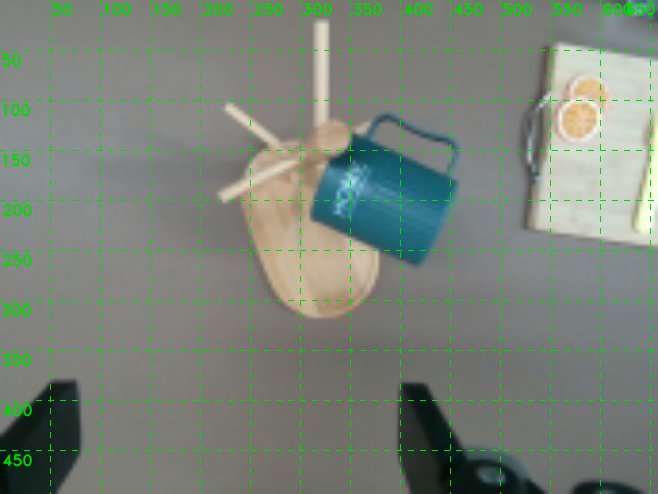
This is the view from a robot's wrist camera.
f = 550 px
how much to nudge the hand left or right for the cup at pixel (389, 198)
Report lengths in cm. Roughly 9.7 centimeters right for the cup at pixel (389, 198).
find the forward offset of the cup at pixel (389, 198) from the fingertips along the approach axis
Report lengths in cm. Approximately 25.1 centimeters.
